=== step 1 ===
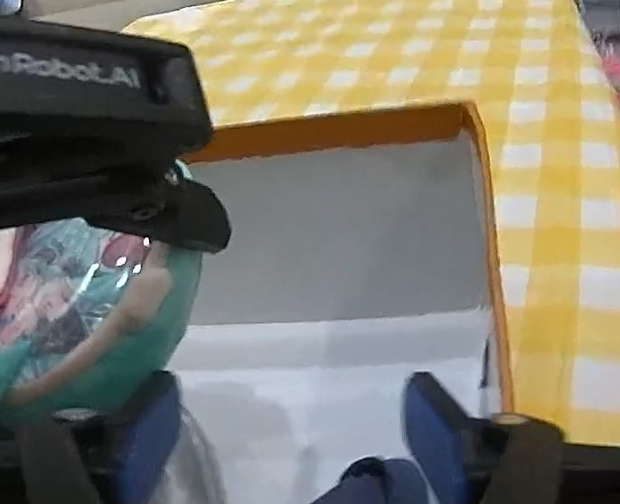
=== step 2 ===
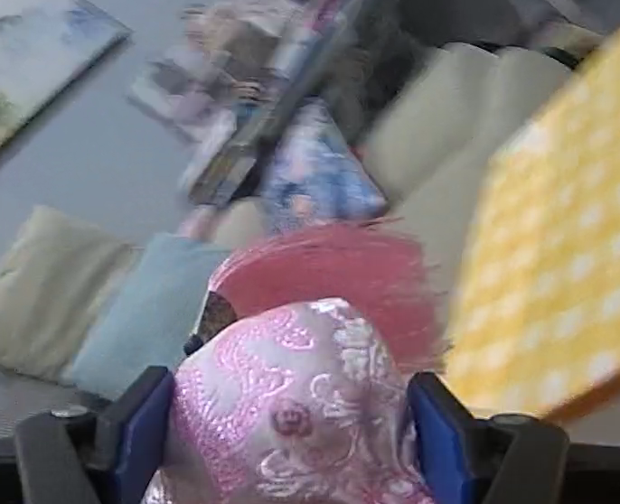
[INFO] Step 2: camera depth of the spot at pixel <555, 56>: 53.1in
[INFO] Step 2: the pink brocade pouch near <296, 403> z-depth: 4.6in
